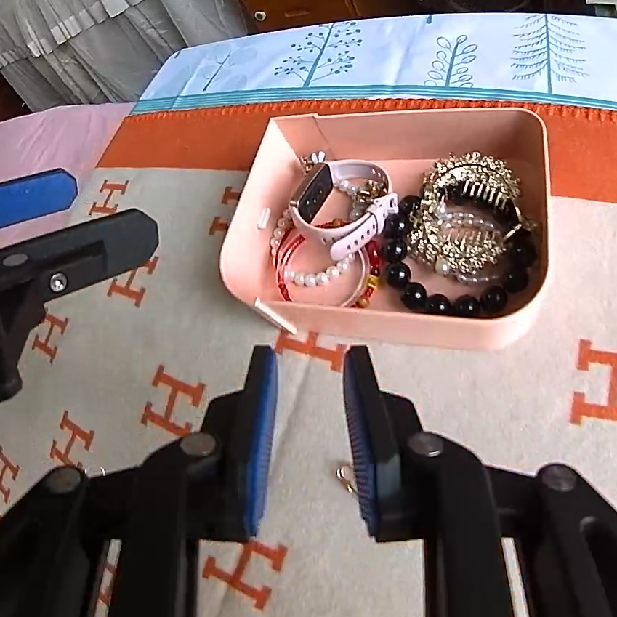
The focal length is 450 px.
Question: How far are the white watch at (344, 239) and the pink box at (405, 141) from each other, in millimetres?
Answer: 84 mm

Question: Grasp planning: width of the white watch at (344, 239), in millimetres?
Answer: 60 mm

